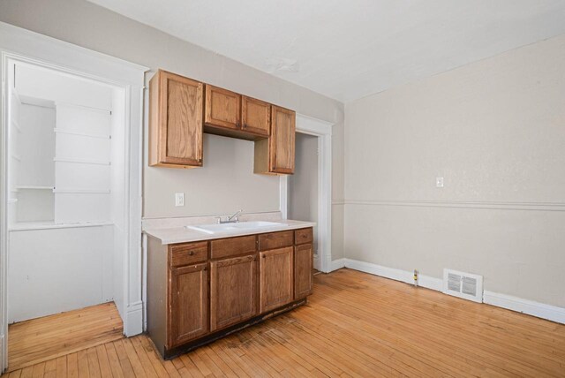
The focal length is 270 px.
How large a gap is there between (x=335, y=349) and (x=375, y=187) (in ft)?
7.94

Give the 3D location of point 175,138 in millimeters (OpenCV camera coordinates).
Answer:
(-877, -415, 2215)

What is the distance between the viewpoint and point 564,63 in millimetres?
2482

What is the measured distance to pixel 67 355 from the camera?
1959 millimetres

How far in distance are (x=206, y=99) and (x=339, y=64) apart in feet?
5.28

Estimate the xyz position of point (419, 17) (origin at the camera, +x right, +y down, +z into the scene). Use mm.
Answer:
(1132, -1416, 2234)

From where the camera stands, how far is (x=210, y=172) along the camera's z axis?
276 centimetres

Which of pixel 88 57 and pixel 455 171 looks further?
pixel 455 171

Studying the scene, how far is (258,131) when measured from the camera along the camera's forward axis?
2.73 meters

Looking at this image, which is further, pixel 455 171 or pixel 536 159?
pixel 455 171

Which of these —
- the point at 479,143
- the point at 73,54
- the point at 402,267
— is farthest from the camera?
the point at 402,267

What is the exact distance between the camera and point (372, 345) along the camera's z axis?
82.6 inches

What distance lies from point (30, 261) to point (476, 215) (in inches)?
178

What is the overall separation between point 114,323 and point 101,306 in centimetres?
54

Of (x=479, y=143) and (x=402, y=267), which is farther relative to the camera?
(x=402, y=267)

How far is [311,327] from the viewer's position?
2379 mm

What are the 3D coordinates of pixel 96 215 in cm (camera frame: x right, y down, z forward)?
(-202, 29, 294)

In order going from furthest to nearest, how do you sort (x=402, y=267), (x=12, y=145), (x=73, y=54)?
(x=402, y=267) → (x=12, y=145) → (x=73, y=54)

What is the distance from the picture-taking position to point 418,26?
2.35m

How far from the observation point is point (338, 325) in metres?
2.42

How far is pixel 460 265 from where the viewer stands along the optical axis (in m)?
3.08

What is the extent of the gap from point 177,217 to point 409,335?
7.38 ft

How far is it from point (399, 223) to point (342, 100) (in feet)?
6.59
